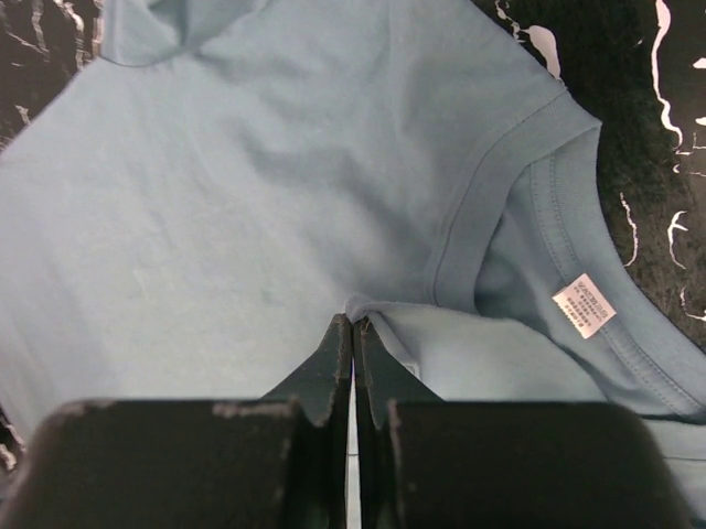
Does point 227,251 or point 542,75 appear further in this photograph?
point 227,251

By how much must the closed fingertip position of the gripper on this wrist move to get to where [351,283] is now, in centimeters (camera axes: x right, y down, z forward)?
(-0.2, -1.0, 12.0)

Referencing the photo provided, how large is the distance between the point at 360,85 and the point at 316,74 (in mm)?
26

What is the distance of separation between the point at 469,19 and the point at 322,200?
12.0 cm

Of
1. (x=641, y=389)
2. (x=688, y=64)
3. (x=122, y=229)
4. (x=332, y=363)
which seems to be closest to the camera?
(x=332, y=363)

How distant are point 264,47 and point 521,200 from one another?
16.2 cm

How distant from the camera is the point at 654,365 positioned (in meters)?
0.213

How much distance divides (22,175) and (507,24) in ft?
1.295

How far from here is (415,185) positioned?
0.235 meters

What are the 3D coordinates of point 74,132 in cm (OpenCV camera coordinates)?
(-21.5, -10.4, 32.5)

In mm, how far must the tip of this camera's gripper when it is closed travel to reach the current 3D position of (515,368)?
119

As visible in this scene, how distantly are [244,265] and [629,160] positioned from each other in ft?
0.761

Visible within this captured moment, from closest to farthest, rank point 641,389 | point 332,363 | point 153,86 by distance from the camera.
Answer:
point 332,363, point 641,389, point 153,86

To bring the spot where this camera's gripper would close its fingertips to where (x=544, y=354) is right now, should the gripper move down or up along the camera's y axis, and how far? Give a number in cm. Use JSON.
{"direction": "down", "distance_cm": 2.5}

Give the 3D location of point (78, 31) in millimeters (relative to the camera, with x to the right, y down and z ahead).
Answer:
(-193, -165, 296)

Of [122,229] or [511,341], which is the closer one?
[511,341]

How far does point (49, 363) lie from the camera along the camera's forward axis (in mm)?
437

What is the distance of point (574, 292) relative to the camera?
0.206 metres

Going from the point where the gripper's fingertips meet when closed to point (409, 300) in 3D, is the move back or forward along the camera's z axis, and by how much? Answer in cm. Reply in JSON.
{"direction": "forward", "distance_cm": 10.7}

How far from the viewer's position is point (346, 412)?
0.079m

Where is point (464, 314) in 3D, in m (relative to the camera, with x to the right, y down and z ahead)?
(0.055, 0.023, 0.220)

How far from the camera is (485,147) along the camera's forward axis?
21.4cm

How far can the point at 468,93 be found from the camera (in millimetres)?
205

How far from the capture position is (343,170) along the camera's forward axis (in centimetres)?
24.7

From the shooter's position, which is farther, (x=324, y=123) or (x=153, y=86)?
(x=153, y=86)

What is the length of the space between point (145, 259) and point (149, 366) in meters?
0.101

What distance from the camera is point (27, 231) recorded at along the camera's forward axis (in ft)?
1.268
